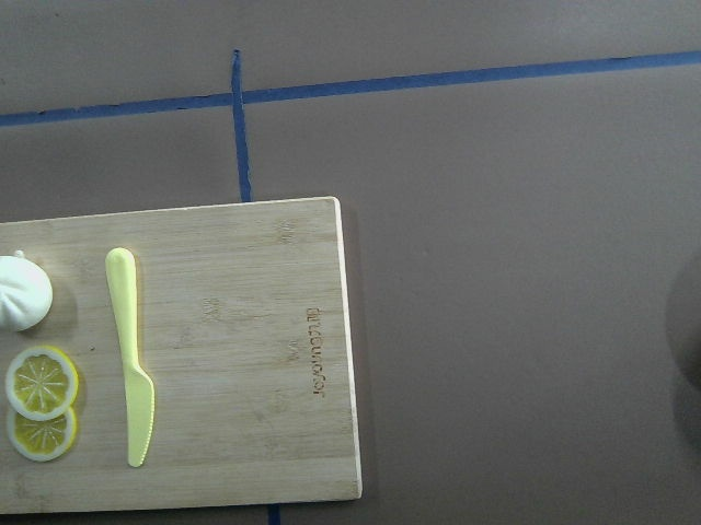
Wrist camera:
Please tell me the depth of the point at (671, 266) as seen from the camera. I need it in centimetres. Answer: 39.9 cm
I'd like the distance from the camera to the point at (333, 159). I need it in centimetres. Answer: 40.9 cm
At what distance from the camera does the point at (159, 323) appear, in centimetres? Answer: 40.3 cm
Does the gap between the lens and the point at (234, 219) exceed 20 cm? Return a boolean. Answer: true
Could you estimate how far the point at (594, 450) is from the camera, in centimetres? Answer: 40.5 cm
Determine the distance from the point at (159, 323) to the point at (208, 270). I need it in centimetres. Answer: 5.8 cm
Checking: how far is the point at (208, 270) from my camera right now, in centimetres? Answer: 40.1 cm
